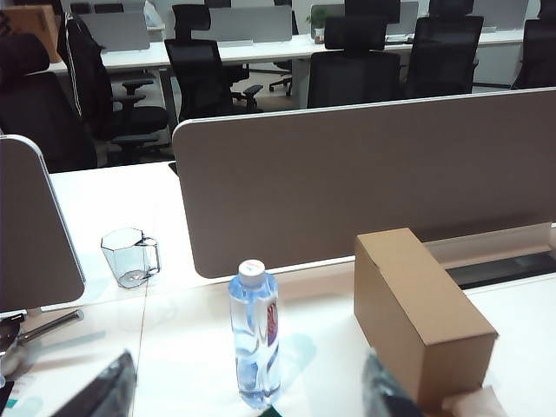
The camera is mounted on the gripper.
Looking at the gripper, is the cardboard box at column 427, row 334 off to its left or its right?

right

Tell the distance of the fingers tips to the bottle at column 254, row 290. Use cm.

38.9 centimetres

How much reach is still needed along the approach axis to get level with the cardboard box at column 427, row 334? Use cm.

26.8 centimetres

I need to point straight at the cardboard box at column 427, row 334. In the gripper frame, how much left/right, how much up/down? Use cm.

right: 17.1 centimetres / down: 26.8 centimetres

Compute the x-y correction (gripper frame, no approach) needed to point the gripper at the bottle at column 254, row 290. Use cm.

left: 3.2 centimetres / down: 23.8 centimetres

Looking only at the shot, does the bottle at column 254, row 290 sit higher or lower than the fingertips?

higher

